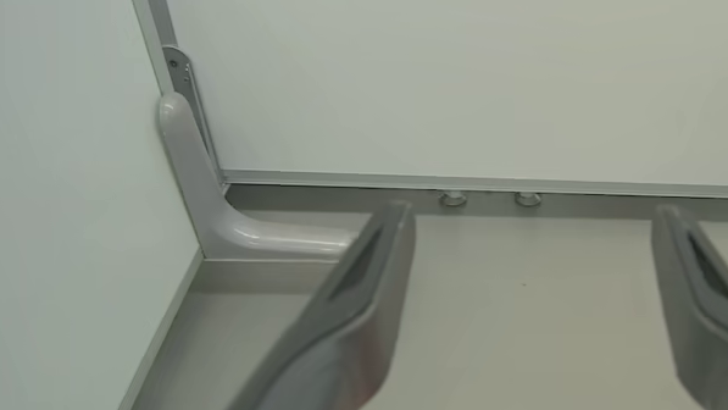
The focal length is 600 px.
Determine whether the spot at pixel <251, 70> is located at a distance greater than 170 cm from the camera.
nope
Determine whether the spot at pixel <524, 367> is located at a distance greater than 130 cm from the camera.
nope
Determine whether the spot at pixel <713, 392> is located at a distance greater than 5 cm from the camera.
yep
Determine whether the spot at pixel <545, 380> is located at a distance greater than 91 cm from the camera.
nope
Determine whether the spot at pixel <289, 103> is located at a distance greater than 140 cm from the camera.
nope
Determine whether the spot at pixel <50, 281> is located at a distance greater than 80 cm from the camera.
nope
